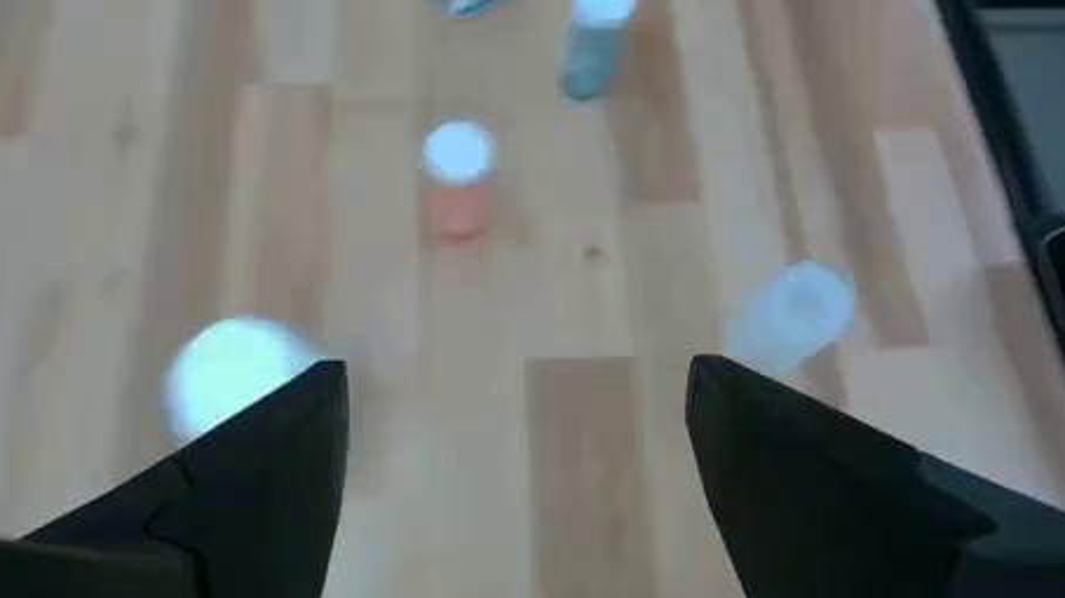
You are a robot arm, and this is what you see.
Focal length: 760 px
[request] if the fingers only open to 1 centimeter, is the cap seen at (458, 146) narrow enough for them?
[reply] no
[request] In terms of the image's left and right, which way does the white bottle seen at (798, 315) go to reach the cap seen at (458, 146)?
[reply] left
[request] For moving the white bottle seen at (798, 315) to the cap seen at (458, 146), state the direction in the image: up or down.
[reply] up
